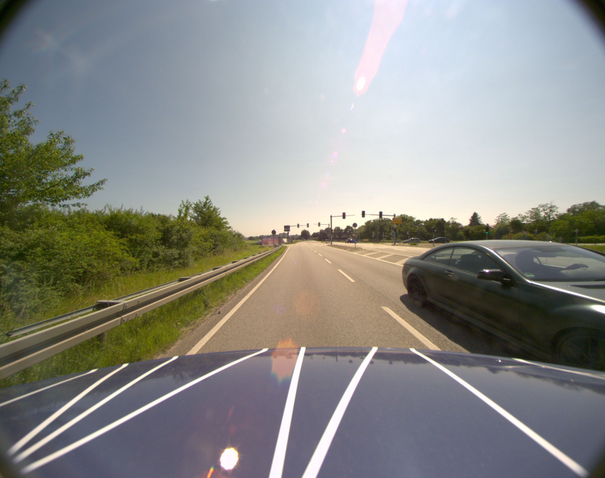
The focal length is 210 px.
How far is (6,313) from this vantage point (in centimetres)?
442

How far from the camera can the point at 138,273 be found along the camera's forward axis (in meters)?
9.91

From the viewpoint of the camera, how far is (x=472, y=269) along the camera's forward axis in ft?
15.2

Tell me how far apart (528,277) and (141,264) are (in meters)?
12.9

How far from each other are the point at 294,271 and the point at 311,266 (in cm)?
167

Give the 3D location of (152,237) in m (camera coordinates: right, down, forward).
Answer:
(-7.56, -0.17, 10.59)

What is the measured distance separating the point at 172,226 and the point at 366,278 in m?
11.1

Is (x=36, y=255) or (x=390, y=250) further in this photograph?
(x=390, y=250)

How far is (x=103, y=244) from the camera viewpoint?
7.23 meters

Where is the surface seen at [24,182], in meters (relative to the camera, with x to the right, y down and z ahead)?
(-8.06, -1.70, 6.14)

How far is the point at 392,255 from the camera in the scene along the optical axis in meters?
17.5

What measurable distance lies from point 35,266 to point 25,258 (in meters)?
0.54

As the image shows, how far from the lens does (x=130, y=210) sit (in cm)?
1053

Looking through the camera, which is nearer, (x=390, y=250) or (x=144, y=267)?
(x=144, y=267)

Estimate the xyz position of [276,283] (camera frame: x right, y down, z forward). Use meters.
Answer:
(-1.08, 1.65, 8.32)

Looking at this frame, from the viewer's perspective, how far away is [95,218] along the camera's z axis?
10.6 meters

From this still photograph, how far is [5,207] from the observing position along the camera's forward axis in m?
7.16

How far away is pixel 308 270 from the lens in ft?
37.1

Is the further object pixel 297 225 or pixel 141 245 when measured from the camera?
pixel 297 225

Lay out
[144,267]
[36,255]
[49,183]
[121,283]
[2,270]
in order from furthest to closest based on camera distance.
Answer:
[144,267], [121,283], [49,183], [36,255], [2,270]

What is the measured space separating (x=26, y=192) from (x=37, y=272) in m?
3.29

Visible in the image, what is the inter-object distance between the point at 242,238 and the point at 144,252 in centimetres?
1715

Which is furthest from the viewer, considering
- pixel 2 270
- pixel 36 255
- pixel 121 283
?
pixel 121 283
